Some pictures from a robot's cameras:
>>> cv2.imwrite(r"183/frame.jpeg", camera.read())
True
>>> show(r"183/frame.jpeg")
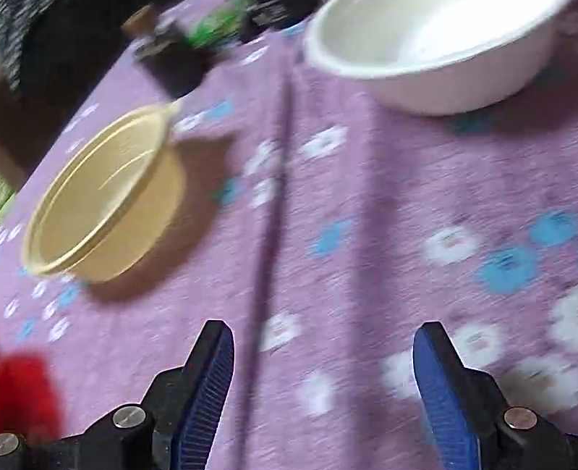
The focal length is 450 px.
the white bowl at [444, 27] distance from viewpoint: 24.5 cm.
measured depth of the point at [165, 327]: 22.9 cm.
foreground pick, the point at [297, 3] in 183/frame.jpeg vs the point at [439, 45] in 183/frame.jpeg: The point at [439, 45] in 183/frame.jpeg.
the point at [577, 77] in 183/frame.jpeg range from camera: 17.9 cm.
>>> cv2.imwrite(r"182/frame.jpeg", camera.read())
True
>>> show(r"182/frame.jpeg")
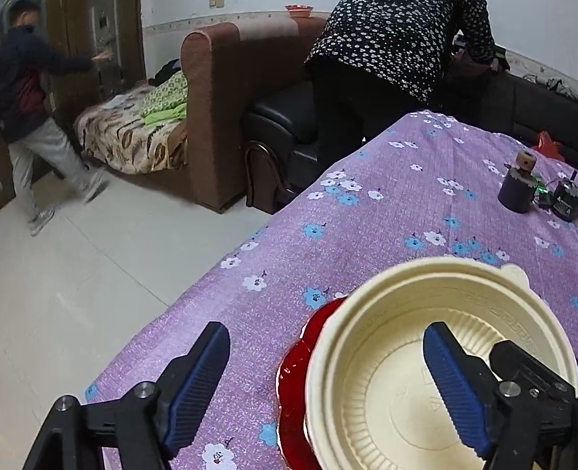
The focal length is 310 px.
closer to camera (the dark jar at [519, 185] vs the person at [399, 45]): The dark jar.
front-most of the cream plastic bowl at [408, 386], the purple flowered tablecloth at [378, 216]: The cream plastic bowl.
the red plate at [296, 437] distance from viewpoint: 14.8 cm.
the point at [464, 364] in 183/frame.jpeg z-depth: 14.0 cm.
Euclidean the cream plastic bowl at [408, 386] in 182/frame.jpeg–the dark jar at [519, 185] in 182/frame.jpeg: 38.8 cm.
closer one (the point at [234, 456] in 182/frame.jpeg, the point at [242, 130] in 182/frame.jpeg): The point at [234, 456] in 182/frame.jpeg.
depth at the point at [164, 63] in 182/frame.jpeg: 252.8 cm.
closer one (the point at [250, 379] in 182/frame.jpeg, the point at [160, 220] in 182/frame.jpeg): The point at [250, 379] in 182/frame.jpeg.
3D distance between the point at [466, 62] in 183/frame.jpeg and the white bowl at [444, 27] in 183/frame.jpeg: 10.8 cm.
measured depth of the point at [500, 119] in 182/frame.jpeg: 114.2 cm.
